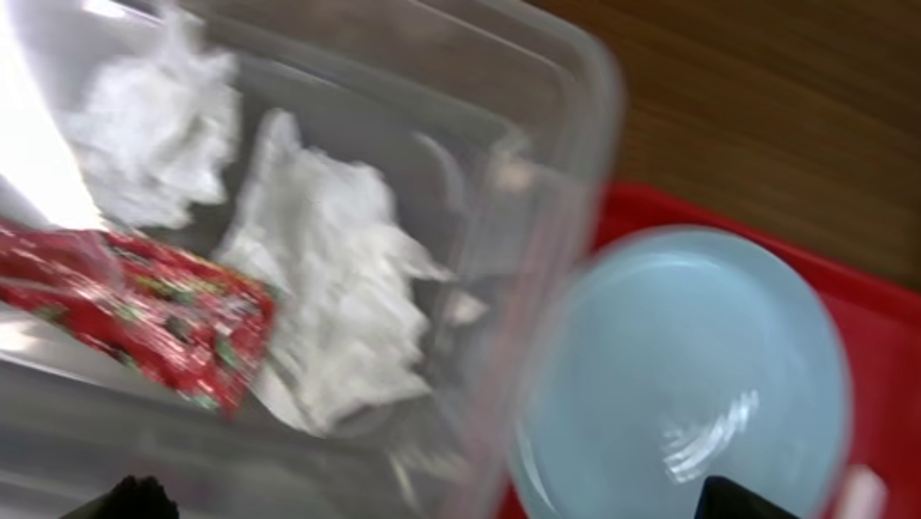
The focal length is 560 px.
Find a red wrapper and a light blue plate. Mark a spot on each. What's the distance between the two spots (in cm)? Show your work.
Red wrapper: pixel (171, 313), depth ≈ 22.5 cm
Light blue plate: pixel (695, 386), depth ≈ 29.1 cm
Offset across the image ≈ 24.8 cm
Depth offset = 29.1 − 22.5 = 6.6 cm
Distance = √(offset across the image² + depth offset²) = √(24.8² + 6.6²) = 25.7 cm
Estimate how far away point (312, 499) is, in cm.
25.9
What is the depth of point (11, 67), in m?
0.22
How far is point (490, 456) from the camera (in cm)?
17.3
